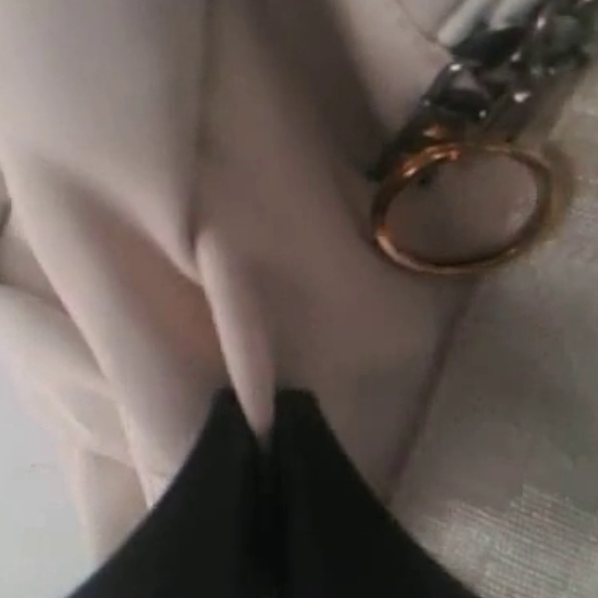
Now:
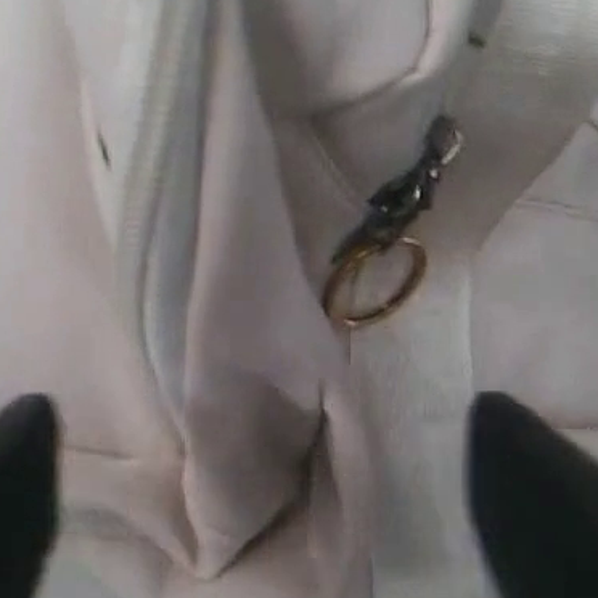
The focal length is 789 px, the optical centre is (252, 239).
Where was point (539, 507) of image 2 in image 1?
on the gripper
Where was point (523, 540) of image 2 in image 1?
on the gripper
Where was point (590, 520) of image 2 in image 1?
on the gripper
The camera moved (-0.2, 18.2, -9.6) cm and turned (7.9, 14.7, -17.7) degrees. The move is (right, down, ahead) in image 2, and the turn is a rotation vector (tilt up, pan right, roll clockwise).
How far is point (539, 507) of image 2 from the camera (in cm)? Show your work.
Same point in image 1: it moves with the camera, so can't triangulate
Depth by eye ≈ 9.6 cm
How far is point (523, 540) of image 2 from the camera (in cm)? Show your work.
Same point in image 1: it moves with the camera, so can't triangulate
Depth by eye ≈ 10.1 cm
